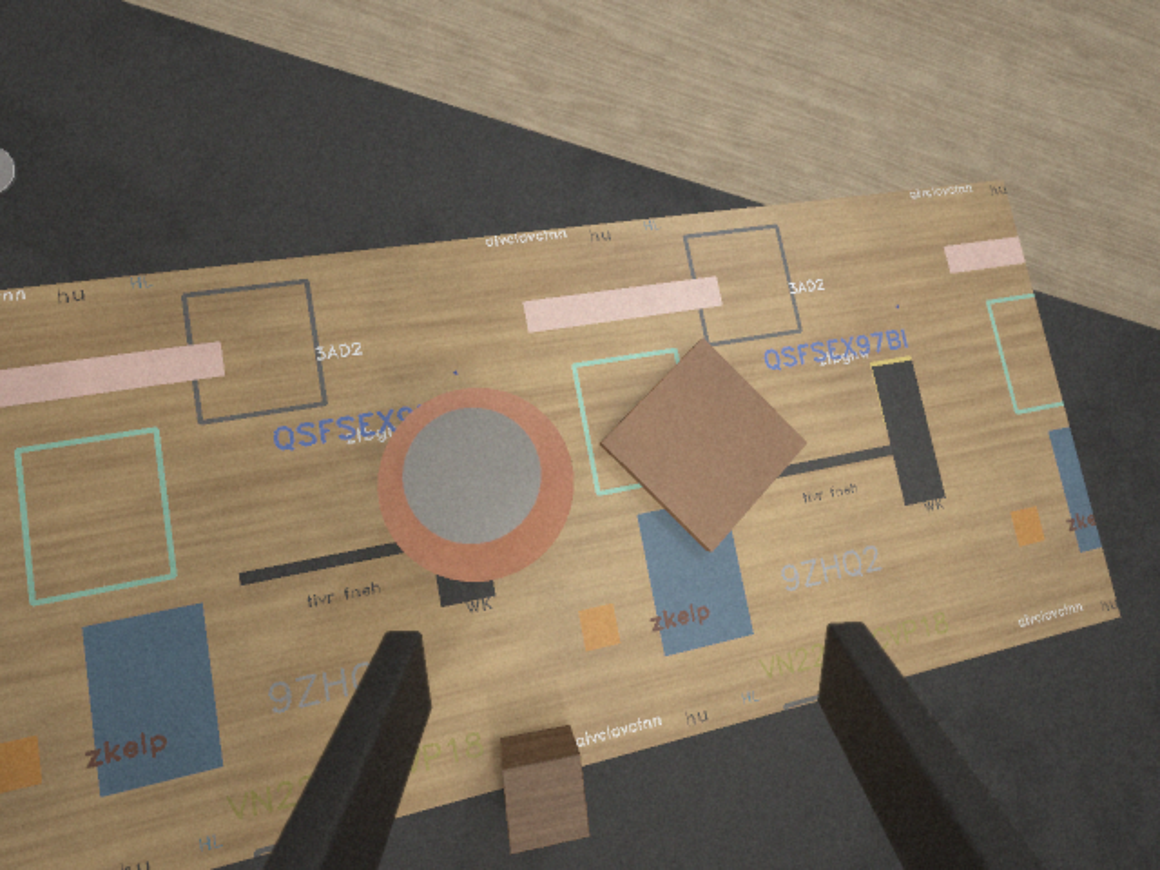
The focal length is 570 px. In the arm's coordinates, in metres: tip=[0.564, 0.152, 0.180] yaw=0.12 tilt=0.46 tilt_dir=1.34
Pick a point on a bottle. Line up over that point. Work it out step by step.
Bottle: at (475, 484)
Where the gripper would land: (533, 555)
Error right in the image: about -0.023 m
Error up in the image: about 0.031 m
Image right, in the arm's axes = (cos(yaw), sin(yaw)) = (cos(0.12), sin(0.12)) = (0.993, 0.120)
Image up, in the arm's axes = (-sin(yaw), cos(yaw)) = (-0.120, 0.993)
Move = error right * image right + error up * image up = -0.023 * (0.993, 0.120) + 0.031 * (-0.120, 0.993) = (-0.027, 0.028) m
Goal = tip + move = (0.564, 0.152) + (-0.027, 0.028) = (0.537, 0.180) m
Distance to move = sqrt((-0.027)^2 + 0.028^2) = 0.039 m
Lined up before moving (within 0.02 m)? 0.039 >= 0.02, so no
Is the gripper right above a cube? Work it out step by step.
Cube: at (542, 789)
Where the gripper would land: (533, 555)
Error right in the image: about 0.001 m
Error up in the image: about -0.094 m
Image right, in the arm's axes = (cos(yaw), sin(yaw)) = (cos(0.12), sin(0.12)) = (0.993, 0.120)
Image up, in the arm's axes = (-sin(yaw), cos(yaw)) = (-0.120, 0.993)
Move = error right * image right + error up * image up = 0.001 * (0.993, 0.120) + (-0.094) * (-0.120, 0.993) = (0.012, -0.093) m
Goal = tip + move = (0.564, 0.152) + (0.012, -0.093) = (0.576, 0.059) m
Distance to move = sqrt(0.012^2 + (-0.093)^2) = 0.094 m
Lined up (within 0.02 m)? 0.094 >= 0.02, so no
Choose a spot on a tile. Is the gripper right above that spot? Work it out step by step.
Tile: at (704, 444)
Where the gripper would land: (533, 555)
Error right in the image: about 0.089 m
Error up in the image: about 0.055 m
Image right, in the arm's axes = (cos(yaw), sin(yaw)) = (cos(0.12), sin(0.12)) = (0.993, 0.120)
Image up, in the arm's axes = (-sin(yaw), cos(yaw)) = (-0.120, 0.993)
Move = error right * image right + error up * image up = 0.089 * (0.993, 0.120) + 0.055 * (-0.120, 0.993) = (0.082, 0.065) m
Goal = tip + move = (0.564, 0.152) + (0.082, 0.065) = (0.646, 0.217) m
Distance to move = sqrt(0.082^2 + 0.065^2) = 0.105 m
Lined up (within 0.02 m)? 0.105 >= 0.02, so no
